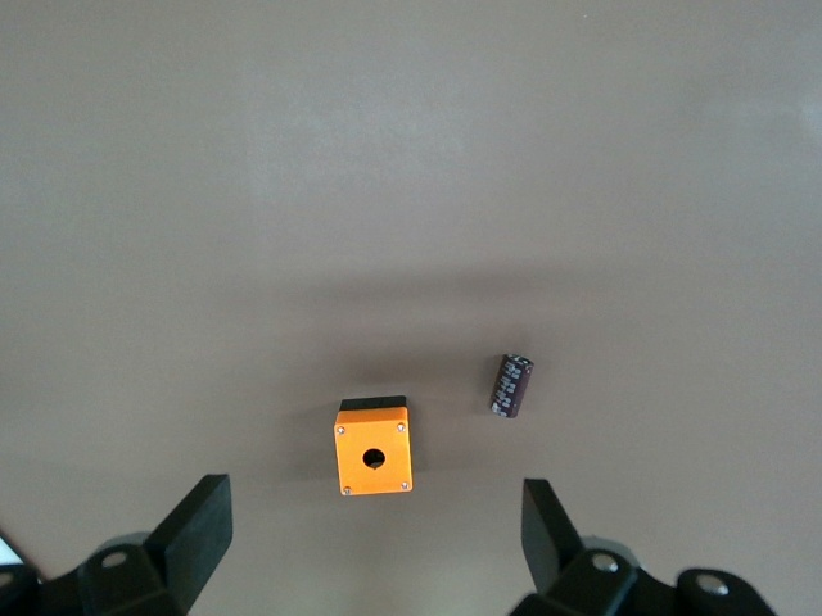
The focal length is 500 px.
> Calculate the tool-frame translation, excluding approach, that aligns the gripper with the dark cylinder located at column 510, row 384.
To center the dark cylinder located at column 510, row 384 on the tool axis, the gripper moves 115 millimetres right and 59 millimetres down.
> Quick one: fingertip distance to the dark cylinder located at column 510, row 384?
The straight-line distance between the gripper tips and the dark cylinder located at column 510, row 384 is 373 millimetres.
